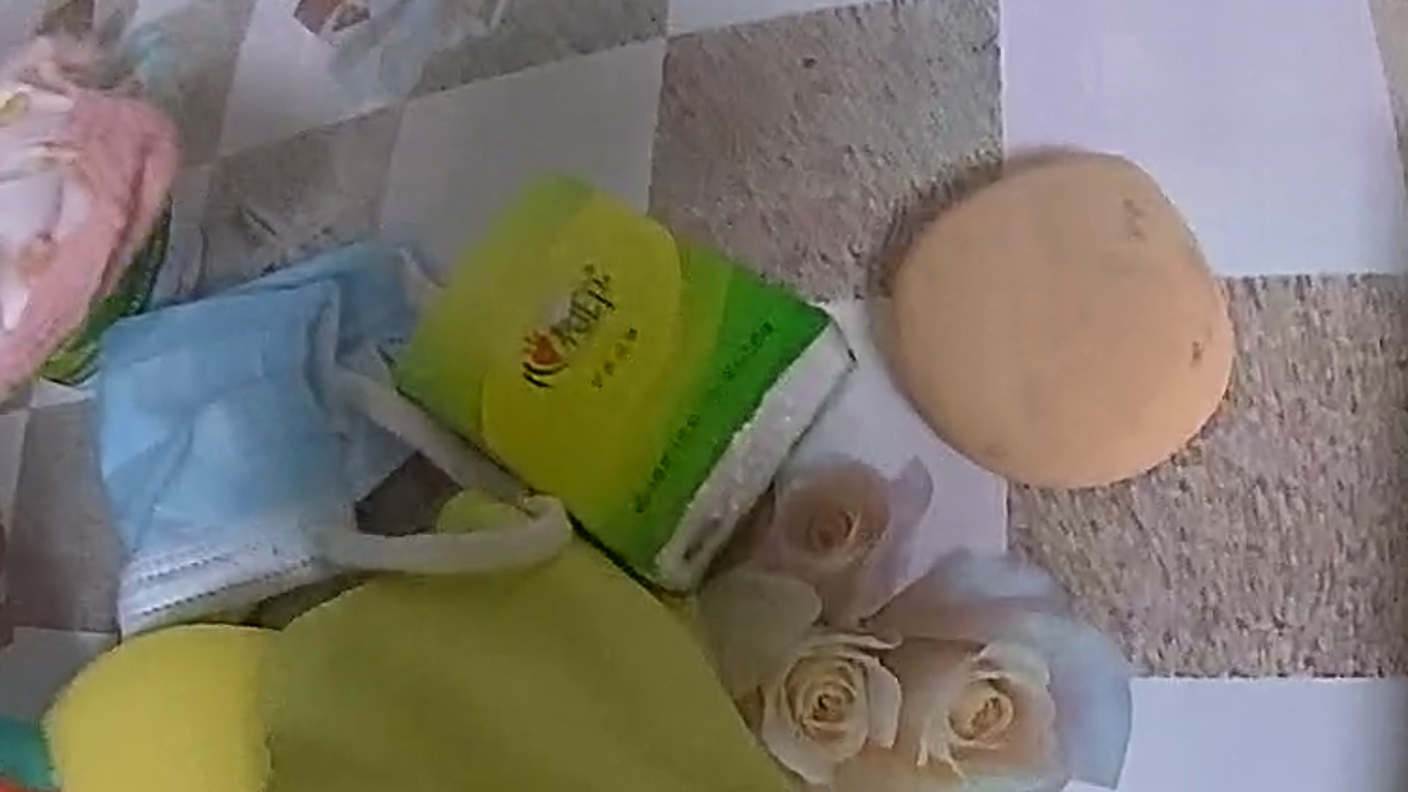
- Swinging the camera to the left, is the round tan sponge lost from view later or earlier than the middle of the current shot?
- Earlier.
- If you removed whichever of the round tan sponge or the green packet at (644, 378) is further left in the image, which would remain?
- The round tan sponge.
